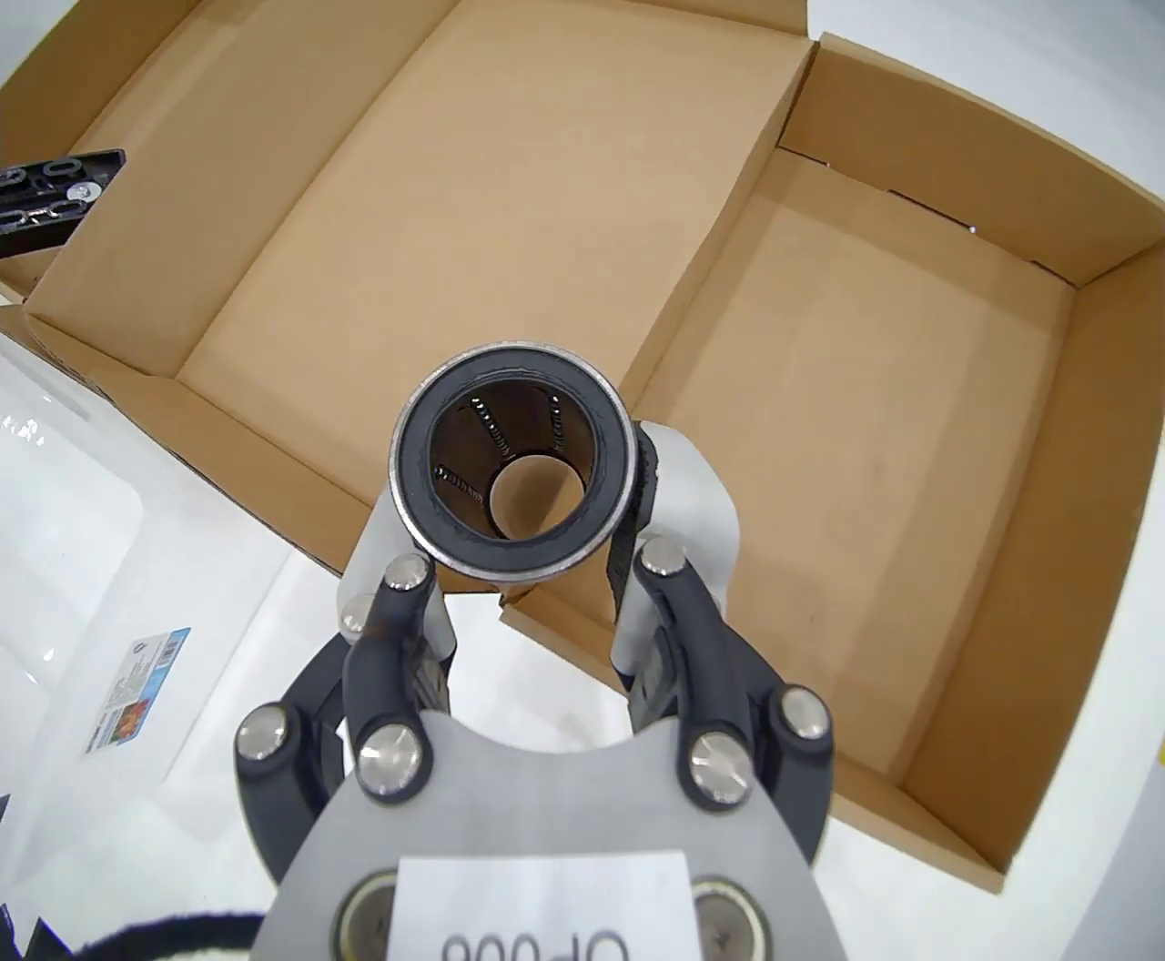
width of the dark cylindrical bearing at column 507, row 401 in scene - 0.050 metres.
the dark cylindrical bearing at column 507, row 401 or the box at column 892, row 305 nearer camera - The dark cylindrical bearing.
